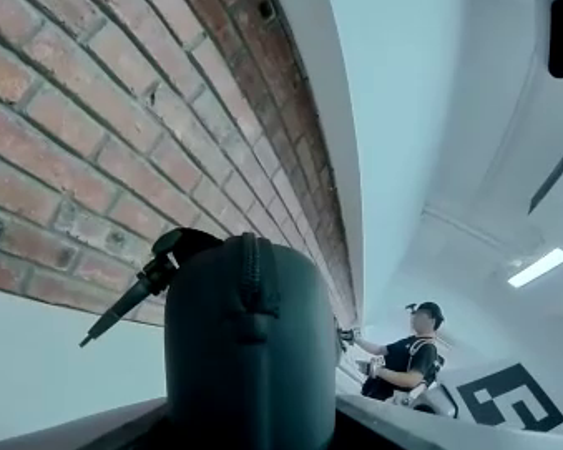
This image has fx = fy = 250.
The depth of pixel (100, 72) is 28 cm.
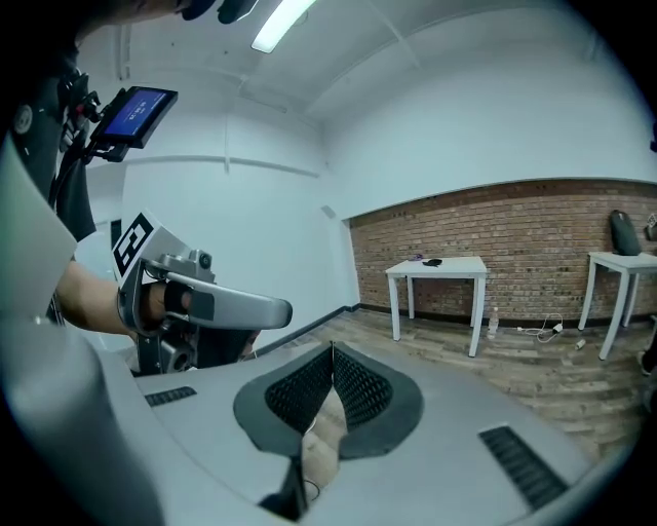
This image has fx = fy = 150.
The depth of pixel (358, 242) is 228 cm.
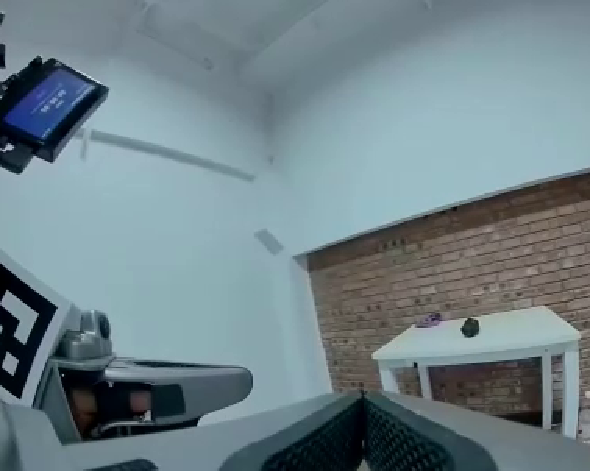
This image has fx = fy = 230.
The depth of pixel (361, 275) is 164 cm.
